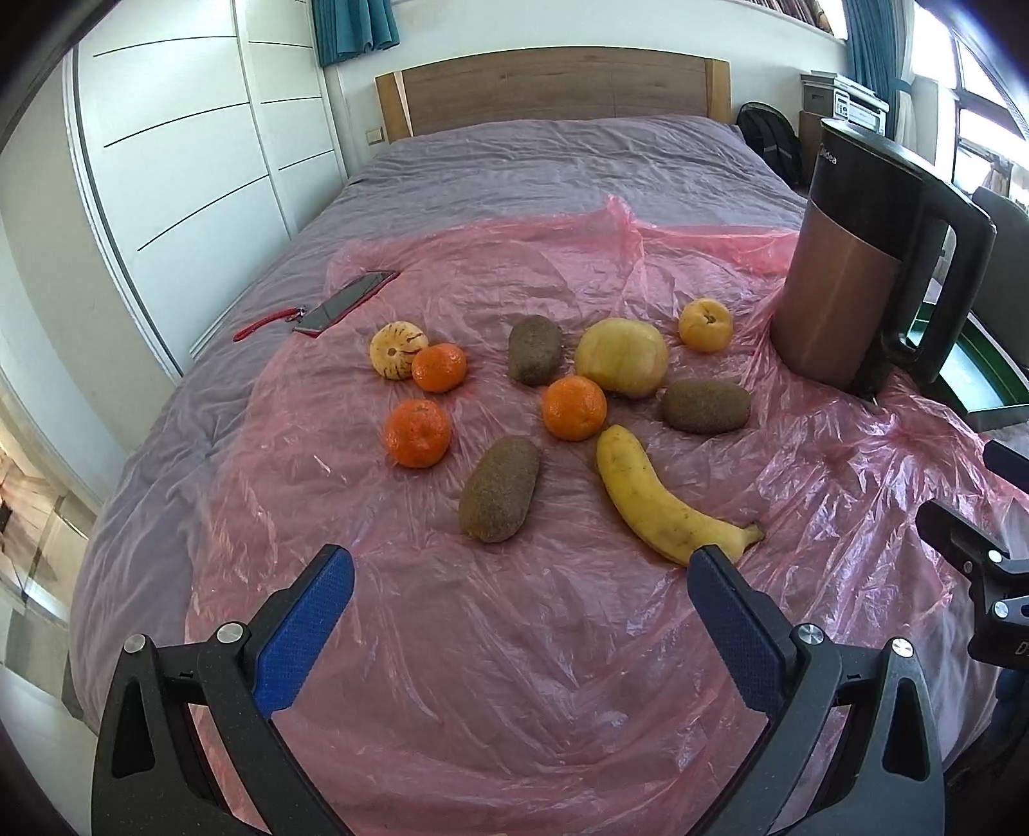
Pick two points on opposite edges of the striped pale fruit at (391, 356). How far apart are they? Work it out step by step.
Real size ≈ 5.4 cm
Opposite edges: (380, 376), (410, 323)
Size in pixels = √((410 - 380)² + (376 - 323)²) = 61 px
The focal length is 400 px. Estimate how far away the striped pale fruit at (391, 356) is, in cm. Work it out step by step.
Depth = focal length · real size / size in pixels = 400 · 5.4 / 61 = 35.4 cm
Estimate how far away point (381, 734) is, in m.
0.146
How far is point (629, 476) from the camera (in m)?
0.228
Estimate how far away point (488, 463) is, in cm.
24.4
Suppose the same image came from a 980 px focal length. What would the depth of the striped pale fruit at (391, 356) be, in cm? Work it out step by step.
Depth = focal length · real size / size in pixels = 980 · 5.4 / 61 = 86.8 cm
